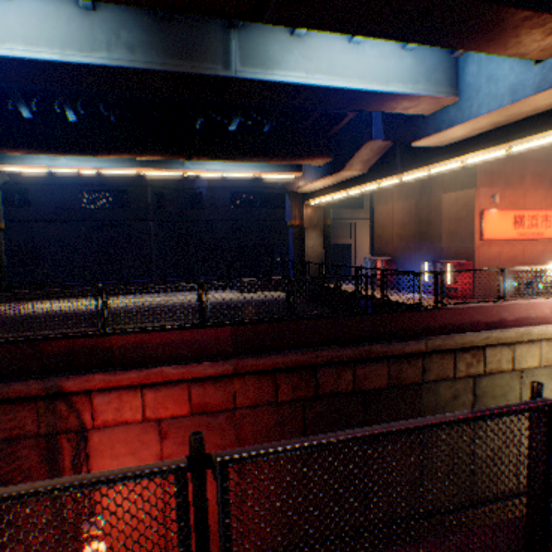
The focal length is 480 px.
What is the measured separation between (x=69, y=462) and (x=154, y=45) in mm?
10864

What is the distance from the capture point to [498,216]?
24.6 metres

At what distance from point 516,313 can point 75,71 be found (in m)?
15.2

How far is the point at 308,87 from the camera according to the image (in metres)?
14.2

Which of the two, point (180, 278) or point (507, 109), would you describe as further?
point (180, 278)

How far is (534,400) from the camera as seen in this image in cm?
291

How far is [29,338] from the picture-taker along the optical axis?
41.7 feet

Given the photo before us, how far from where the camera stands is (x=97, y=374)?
487 inches

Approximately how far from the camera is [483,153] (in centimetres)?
1660

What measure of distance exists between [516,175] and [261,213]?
26042 mm

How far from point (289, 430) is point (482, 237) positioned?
639 inches

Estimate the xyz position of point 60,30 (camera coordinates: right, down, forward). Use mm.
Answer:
(-5077, -5849, 12464)

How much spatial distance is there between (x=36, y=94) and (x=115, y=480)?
22153 mm

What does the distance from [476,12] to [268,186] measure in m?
37.7

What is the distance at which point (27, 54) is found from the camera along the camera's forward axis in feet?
40.4

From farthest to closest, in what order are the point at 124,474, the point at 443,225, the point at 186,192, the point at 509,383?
the point at 186,192
the point at 443,225
the point at 509,383
the point at 124,474

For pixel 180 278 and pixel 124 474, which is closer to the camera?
pixel 124 474

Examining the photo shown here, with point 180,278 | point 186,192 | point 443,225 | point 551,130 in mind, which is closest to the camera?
point 551,130

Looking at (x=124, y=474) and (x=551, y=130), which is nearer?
(x=124, y=474)

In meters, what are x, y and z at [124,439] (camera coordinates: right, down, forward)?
(-3.90, 4.31, 12.80)

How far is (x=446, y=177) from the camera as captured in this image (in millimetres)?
26749

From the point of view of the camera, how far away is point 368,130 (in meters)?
21.9

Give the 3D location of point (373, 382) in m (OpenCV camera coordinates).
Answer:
(3.07, 3.31, 14.45)
